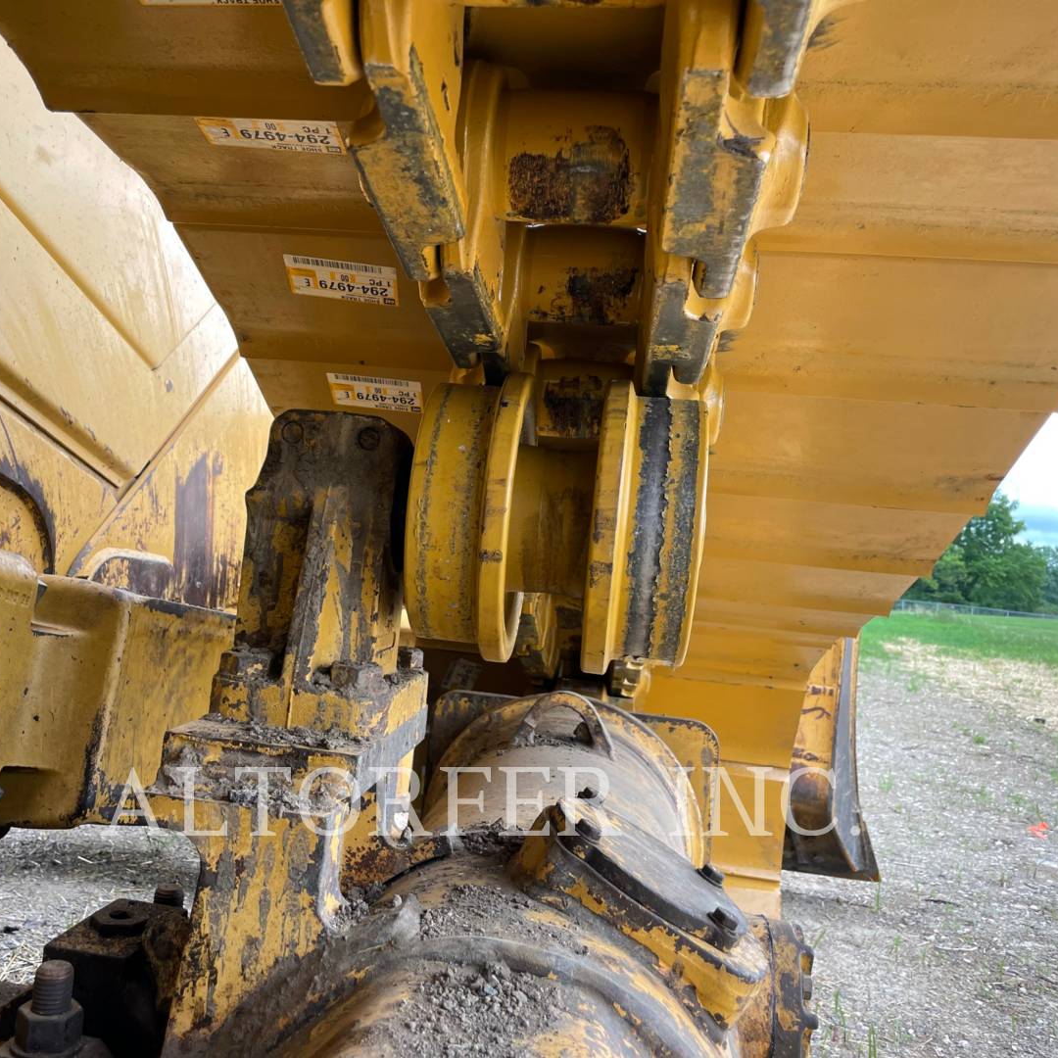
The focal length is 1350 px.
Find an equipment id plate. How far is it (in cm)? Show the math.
Location: (272, 134)
Edges: (196, 123), (342, 140)
Apparent span = sqrt((342 - 196)^2 + (140 - 123)^2) = 147 px
Physical span ≈ 9.0 cm
Depth = focal length * physical span / apparent span = 1350 * 9.0 / 147 = 82.7 cm
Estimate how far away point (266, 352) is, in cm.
113.7
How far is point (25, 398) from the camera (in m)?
1.142
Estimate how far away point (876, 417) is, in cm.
110.7
